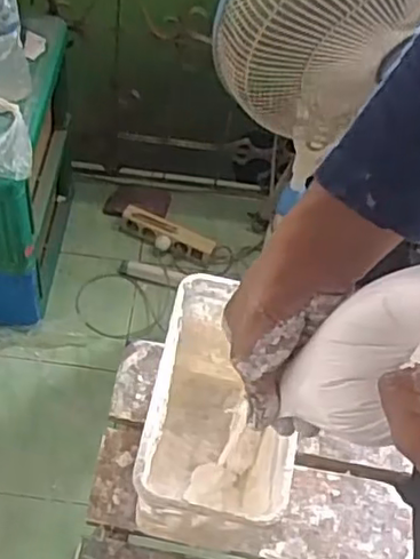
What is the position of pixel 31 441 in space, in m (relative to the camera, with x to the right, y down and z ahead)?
(-0.358, 0.326, 1.337)

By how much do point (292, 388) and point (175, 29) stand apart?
43.46 inches

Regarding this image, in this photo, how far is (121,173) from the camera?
5.706ft

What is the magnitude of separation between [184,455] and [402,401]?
31.8 centimetres

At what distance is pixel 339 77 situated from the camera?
81.4 cm

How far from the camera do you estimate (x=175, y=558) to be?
0.579 m

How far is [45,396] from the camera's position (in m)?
1.394

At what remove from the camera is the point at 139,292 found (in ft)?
5.159

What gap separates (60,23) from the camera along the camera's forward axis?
1361 millimetres

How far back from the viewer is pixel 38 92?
1.213m

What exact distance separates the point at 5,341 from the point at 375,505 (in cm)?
99.4

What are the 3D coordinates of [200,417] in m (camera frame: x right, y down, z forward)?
(-0.009, 0.133, 0.655)

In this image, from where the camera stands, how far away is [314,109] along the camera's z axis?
2.852 feet

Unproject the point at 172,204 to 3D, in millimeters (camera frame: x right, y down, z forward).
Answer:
(-98, -187, 1768)

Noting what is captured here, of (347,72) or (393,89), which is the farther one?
(347,72)

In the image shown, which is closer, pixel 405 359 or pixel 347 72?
pixel 405 359

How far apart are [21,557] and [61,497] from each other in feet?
0.438

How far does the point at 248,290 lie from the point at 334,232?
59 millimetres

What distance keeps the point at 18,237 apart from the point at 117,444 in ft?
2.228

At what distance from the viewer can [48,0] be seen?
1326 millimetres
